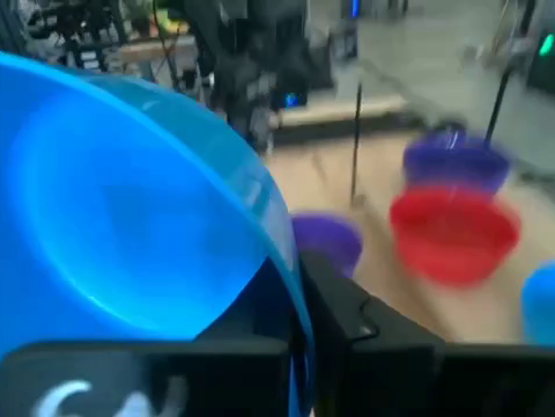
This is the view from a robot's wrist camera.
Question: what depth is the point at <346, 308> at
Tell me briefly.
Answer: Approximately 70 mm.

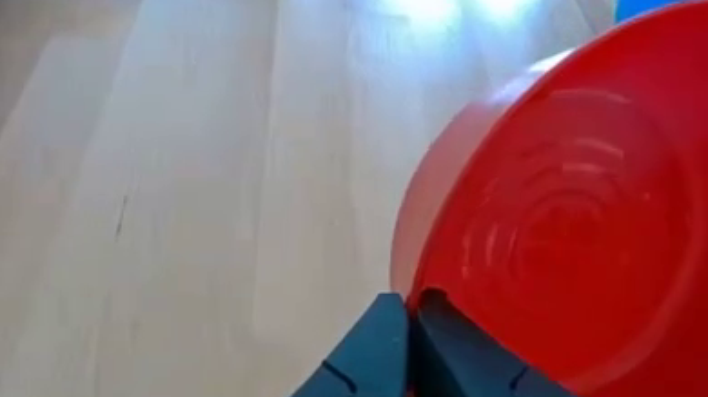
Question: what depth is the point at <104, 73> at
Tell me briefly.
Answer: Approximately 365 mm.

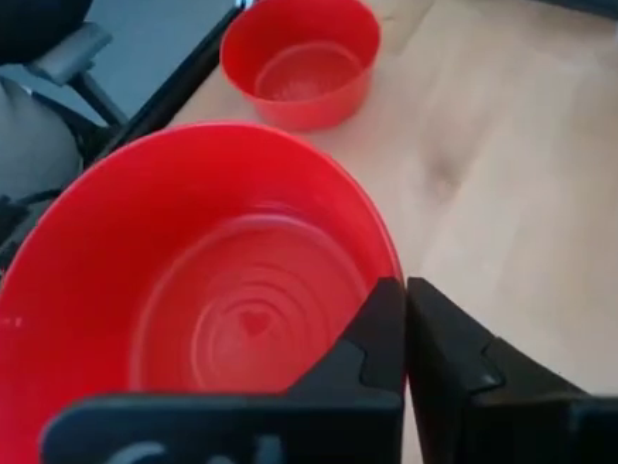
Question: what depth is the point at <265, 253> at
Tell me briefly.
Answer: Approximately 162 mm.

